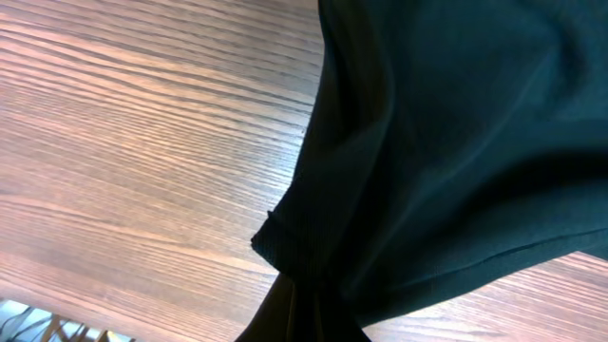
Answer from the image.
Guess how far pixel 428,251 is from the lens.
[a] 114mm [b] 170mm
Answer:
[b]
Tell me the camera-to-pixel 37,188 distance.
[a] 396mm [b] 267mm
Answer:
[b]
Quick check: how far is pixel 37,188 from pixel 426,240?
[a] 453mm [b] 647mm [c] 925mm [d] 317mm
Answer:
[d]
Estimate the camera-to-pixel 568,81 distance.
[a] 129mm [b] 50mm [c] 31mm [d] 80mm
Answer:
[a]
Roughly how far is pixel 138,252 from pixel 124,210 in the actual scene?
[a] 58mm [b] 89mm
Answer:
[a]
